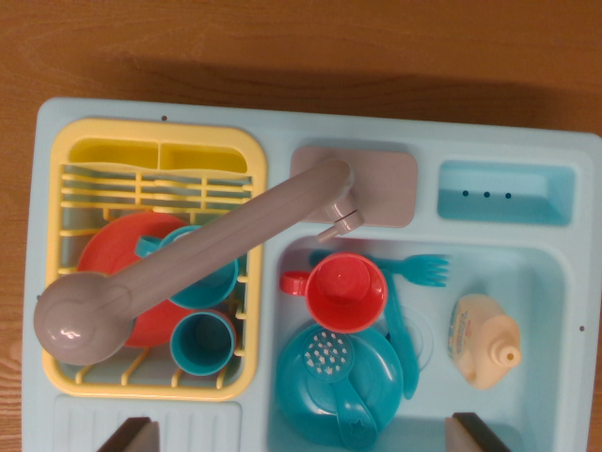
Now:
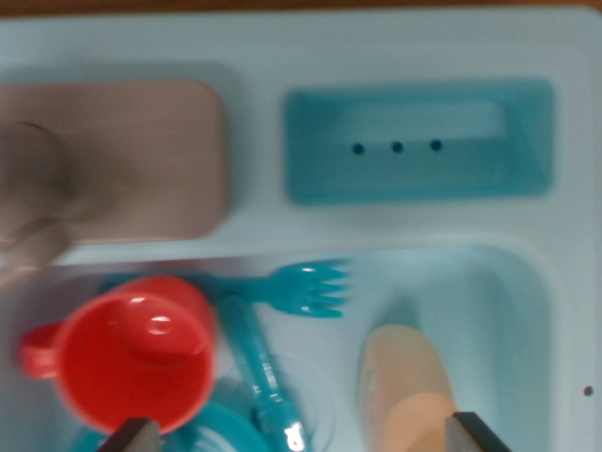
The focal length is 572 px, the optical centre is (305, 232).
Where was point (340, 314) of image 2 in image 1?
[445, 286]
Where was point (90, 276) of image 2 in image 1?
[309, 249]
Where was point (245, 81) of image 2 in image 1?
[426, 156]
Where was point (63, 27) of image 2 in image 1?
[347, 125]
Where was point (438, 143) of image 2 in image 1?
[510, 195]
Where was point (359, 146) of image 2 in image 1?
[466, 192]
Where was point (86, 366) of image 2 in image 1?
[312, 294]
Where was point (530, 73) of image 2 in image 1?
[563, 165]
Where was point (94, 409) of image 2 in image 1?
[318, 315]
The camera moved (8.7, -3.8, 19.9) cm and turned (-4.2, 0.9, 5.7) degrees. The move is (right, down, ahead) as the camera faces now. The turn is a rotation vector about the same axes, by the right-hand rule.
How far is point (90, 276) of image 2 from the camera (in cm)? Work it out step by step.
Match in image 1: (309, 249)
Lens distortion: small
With the camera's turn undone = (309, 249) rotated by (4.2, -0.9, -5.7) degrees = (300, 207)
Disparity in x = 300 - 90 = 210 px
Pixels from centre = 300 - 305 = -5 px
Depth = (focal length × move right - pixels from centre × move ahead) / disparity = (572 × 8.7 - (-5) × 19.9) / 210 = (4976.4 - (-99.5)) / 210 = 5075.9 / 210 = 24.2 cm
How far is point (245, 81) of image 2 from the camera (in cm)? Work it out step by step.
Match in image 1: (426, 156)
Lens distortion: small
With the camera's turn undone = (426, 156) rotated by (4.2, -0.9, -5.7) degrees = (408, 102)
Disparity in x = 408 - 245 = 163 px
Pixels from centre = 408 - 305 = 103 px
Depth = (focal length × move right - pixels from centre × move ahead) / disparity = (572 × 8.7 - 103 × 19.9) / 163 = (4976.4 - 2049.7) / 163 = 2926.7 / 163 = 18.0 cm
